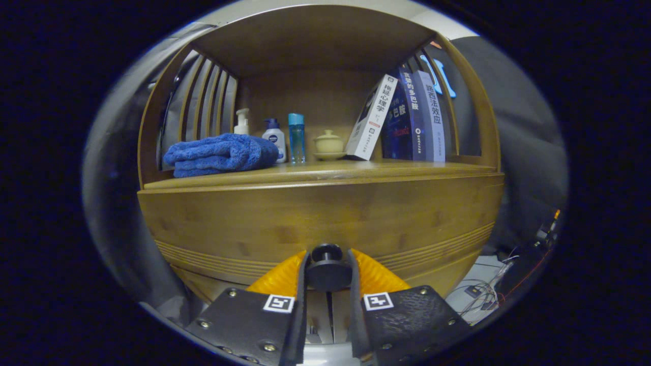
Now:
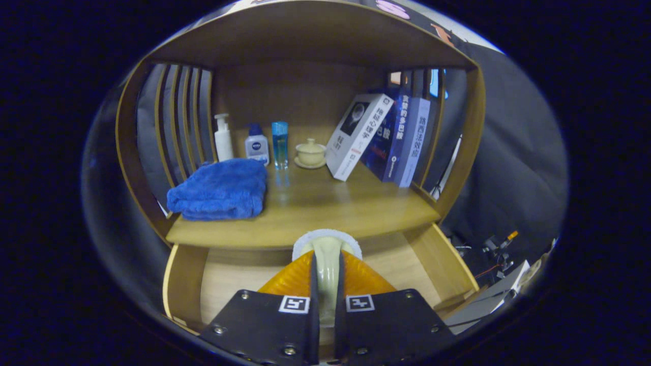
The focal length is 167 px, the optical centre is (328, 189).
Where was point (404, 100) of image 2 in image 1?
[405, 76]
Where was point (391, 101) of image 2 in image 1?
[396, 80]
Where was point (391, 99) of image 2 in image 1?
[395, 78]
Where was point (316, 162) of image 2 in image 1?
[335, 149]
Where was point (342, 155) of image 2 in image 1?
[361, 133]
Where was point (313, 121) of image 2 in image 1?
[331, 120]
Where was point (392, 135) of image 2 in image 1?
[408, 107]
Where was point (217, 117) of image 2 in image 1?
[239, 112]
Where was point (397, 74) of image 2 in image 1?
hidden
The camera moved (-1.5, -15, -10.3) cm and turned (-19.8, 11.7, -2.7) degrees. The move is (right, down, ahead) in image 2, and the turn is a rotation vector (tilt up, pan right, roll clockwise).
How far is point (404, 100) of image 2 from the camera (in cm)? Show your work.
Match in image 1: (405, 76)
Lens distortion: too large to triangulate
Depth by eye ≈ 28.5 cm
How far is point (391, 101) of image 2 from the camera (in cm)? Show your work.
Match in image 1: (396, 80)
Lens distortion: too large to triangulate
Depth by eye ≈ 30.2 cm
